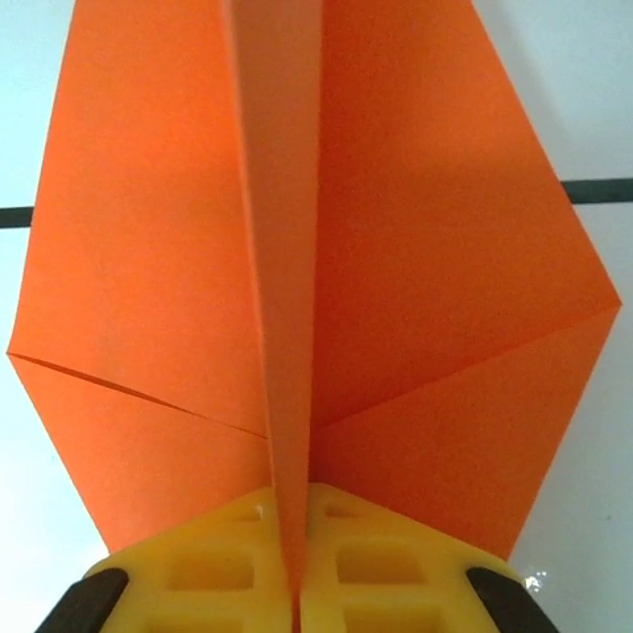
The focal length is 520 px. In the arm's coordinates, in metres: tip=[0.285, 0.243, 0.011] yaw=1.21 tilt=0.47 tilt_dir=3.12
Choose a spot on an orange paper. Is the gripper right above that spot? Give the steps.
Orange paper: pixel (232, 303)
Going straight down, the gripper lands at: (296, 511)
Error right in the image ≈ -0.010 m
Error up in the image ≈ 0.038 m
Image right, in the arm's axes = (cos(yaw), sin(yaw)) = (cos(1.21), sin(1.21)) = (0.353, 0.936)
Image up, in the arm's axes = (-sin(yaw), cos(yaw)) = (-0.936, 0.353)
Move = error right × image right + error up × image up = -0.010 × (0.353, 0.936) + 0.038 × (-0.936, 0.353) = (-0.039, 0.004) m
New position = tip + move = (0.285, 0.243) + (-0.039, 0.004) = (0.246, 0.247) m
Length of the move = √((-0.039)² + 0.004²) = 0.039 m
Lined up (within 0.02 m)? 0.039 ≥ 0.02, so no
